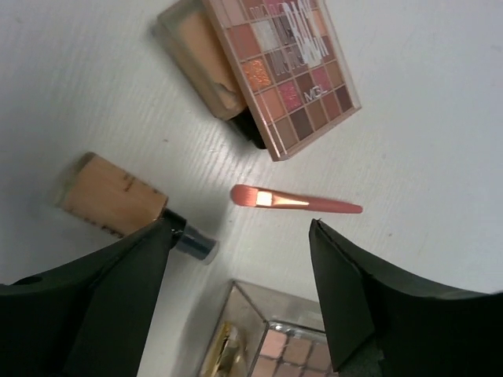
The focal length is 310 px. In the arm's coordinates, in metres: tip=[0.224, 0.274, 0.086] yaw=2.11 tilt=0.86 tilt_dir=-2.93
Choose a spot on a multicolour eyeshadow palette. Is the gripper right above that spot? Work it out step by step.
Multicolour eyeshadow palette: at (281, 47)
Spot straight below the gripper: (206, 208)
Gap right in the picture ≈ 0.040 m
Gap up in the picture ≈ 0.103 m
Picture right, in the arm's axes = (cos(yaw), sin(yaw)) = (cos(2.11), sin(2.11)) = (-0.513, 0.858)
Picture up, in the arm's axes = (-sin(yaw), cos(yaw)) = (-0.858, -0.513)
Move = gap right × picture right + gap up × picture up = 0.040 × (-0.513, 0.858) + 0.103 × (-0.858, -0.513) = (-0.109, -0.019) m
Target = tip + move = (0.224, 0.274) + (-0.109, -0.019) = (0.115, 0.255) m
Length of the move = √((-0.109)² + (-0.019)²) = 0.111 m
Lined up (within 0.02 m)? 0.111 ≥ 0.02, so no
